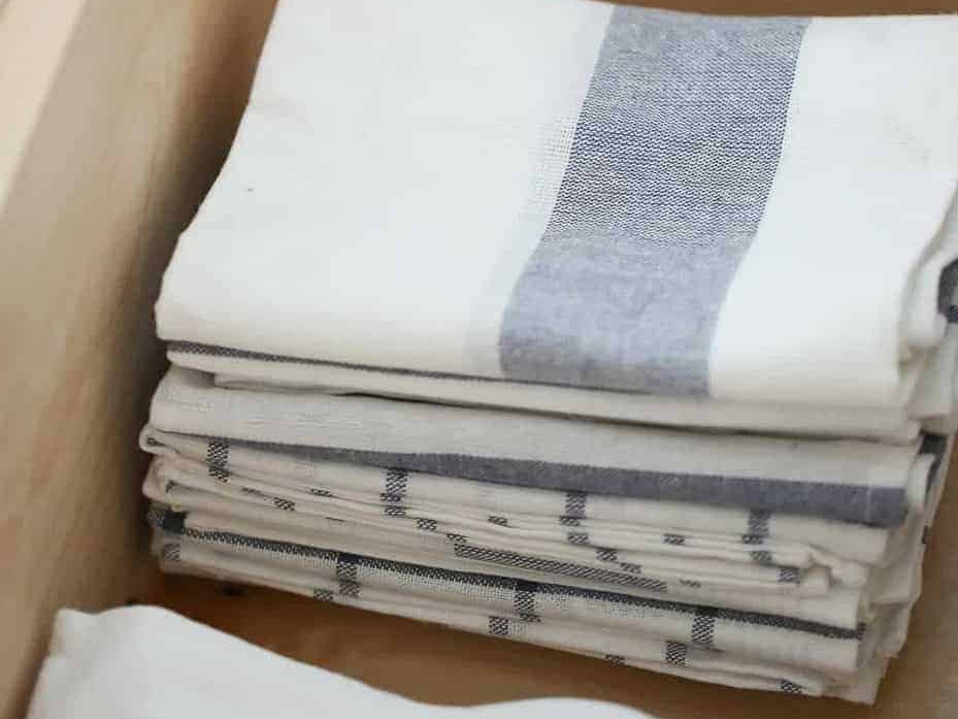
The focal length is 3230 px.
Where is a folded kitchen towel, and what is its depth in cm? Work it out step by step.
Position in the image: (560, 453)
Edges: (154, 409), (922, 487)
Apparent span = sqrt((922 - 154)**2 + (487 - 409)**2) = 772 px
Actual span ~ 23.0 cm
Distance from the camera = focal length * actual span / apparent span = 3230 * 23.0 / 772 = 96.2 cm
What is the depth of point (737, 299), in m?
0.946
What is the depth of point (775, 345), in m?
0.926
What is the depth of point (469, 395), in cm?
96.9
